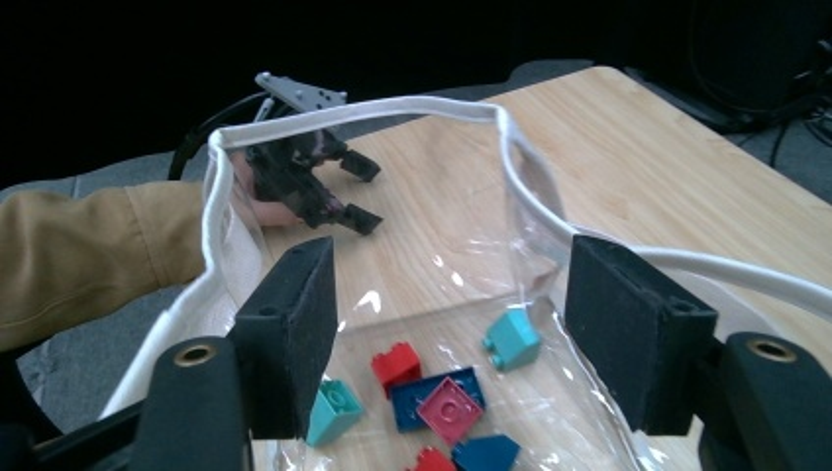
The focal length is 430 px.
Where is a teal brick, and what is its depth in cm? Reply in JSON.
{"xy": [511, 340], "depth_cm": 31.1}
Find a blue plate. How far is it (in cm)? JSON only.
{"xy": [405, 403], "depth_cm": 30.1}
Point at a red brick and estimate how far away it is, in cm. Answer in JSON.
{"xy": [395, 366], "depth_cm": 30.1}
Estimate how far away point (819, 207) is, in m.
0.41
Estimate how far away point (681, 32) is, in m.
1.39
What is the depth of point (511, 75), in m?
1.59
